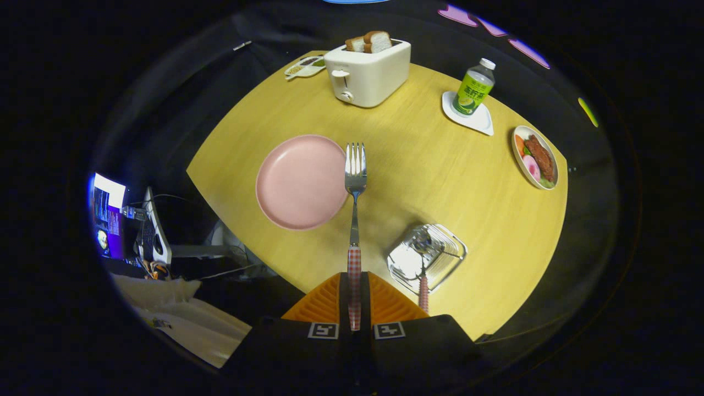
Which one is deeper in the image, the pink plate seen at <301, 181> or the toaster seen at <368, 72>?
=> pink plate
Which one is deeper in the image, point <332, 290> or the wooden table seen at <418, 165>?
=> wooden table seen at <418, 165>
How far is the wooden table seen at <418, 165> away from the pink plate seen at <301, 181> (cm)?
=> 23.2
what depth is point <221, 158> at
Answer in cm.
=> 40.4
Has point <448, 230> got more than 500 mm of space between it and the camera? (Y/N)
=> N
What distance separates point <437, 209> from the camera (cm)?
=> 30.4
